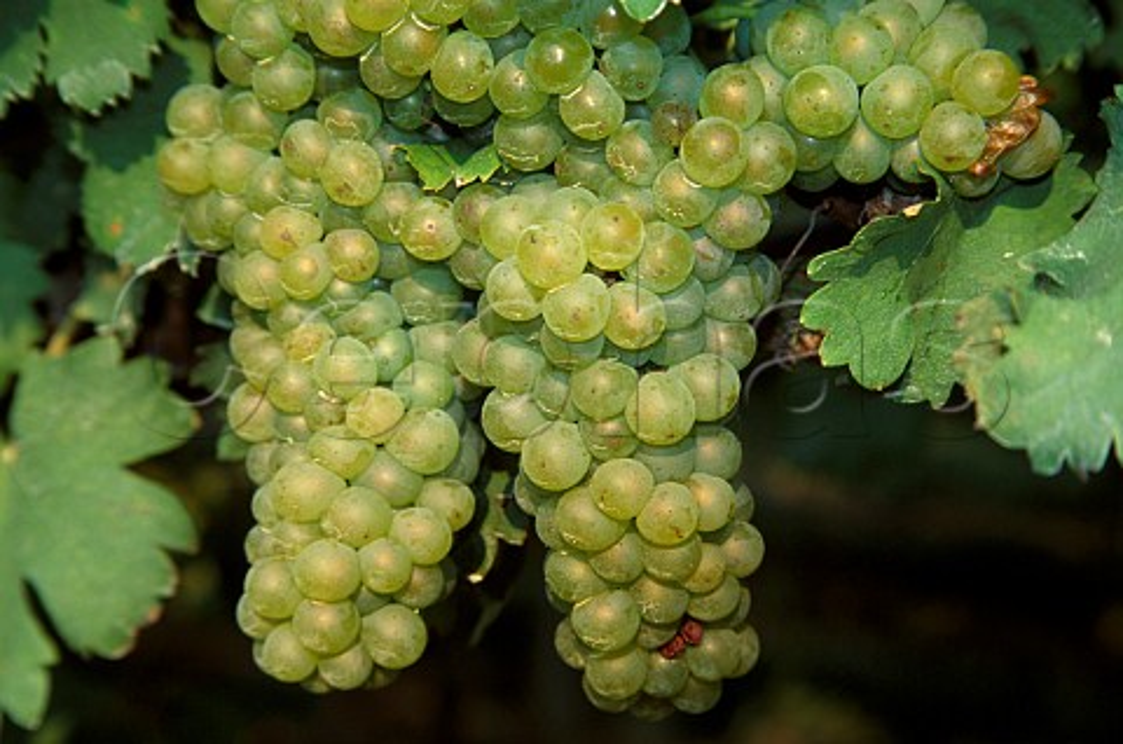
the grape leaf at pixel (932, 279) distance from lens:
509 millimeters
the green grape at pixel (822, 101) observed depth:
483 millimeters
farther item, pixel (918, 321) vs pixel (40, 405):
pixel (40, 405)
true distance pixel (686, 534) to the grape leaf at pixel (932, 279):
76 millimeters
